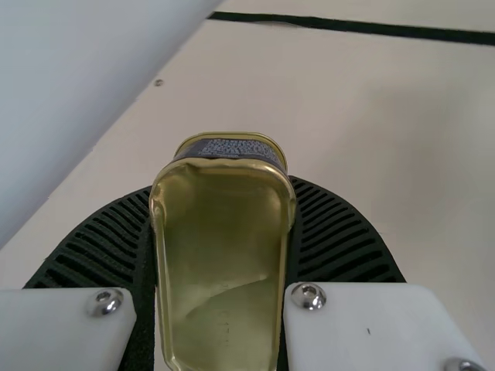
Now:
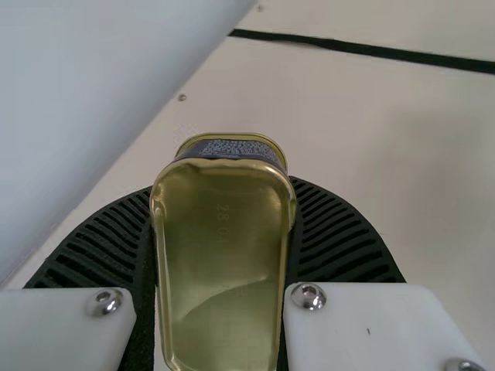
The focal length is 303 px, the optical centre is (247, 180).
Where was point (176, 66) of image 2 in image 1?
[154, 51]
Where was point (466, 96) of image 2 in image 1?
[452, 68]
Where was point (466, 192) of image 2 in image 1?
[451, 166]
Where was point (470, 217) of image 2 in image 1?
[455, 193]
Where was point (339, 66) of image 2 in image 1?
[320, 43]
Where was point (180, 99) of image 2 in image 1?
[156, 84]
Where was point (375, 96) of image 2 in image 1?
[357, 72]
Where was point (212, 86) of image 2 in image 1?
[190, 70]
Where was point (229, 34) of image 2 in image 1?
[208, 17]
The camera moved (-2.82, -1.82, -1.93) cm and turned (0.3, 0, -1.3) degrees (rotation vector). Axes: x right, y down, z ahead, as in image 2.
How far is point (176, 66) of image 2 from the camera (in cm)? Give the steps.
In image 1: (154, 51)
Lens distortion: small
With the camera's turn undone = (154, 51) rotated by (-0.3, 0, 1.3) degrees = (157, 51)
Disparity in x = 157 − 176 = -19 px
Pixels from centre = 157 − 247 = -90 px
Depth = (focal length × move right − pixels from centre × move ahead) / disparity = (303 × (-2.82) − (-90) × (-1.93)) / (-19) = (-854.46 − 173.7) / (-19) = -1028.16 / (-19) = 54.1 cm
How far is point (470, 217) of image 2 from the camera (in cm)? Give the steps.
In image 1: (455, 193)
Lens distortion: small
With the camera's turn undone = (455, 193) rotated by (-0.3, 0, 1.3) degrees = (455, 199)
Disparity in y = 199 − 217 = -18 px
Pixels from centre = 199 − 180 = 19 px
Depth = (focal length × move down − pixels from centre × move ahead) / disparity = (303 × (-1.82) − 19 × (-1.93)) / (-18) = (-551.46 − (-36.67)) / (-18) = -514.79 / (-18) = 28.6 cm
